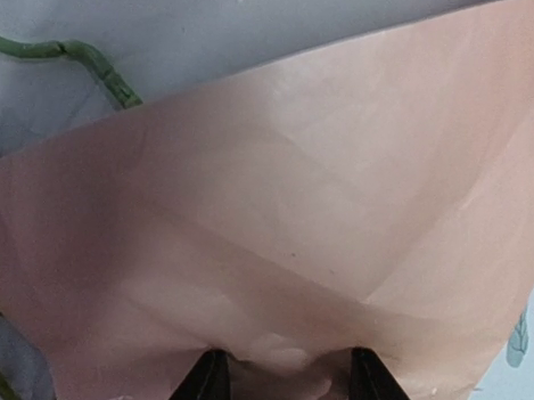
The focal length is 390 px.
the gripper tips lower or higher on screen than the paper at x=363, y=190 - Lower
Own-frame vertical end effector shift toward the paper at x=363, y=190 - Up
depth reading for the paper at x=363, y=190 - 9.9 centimeters
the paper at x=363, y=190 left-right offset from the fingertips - 1.9 centimeters to the right
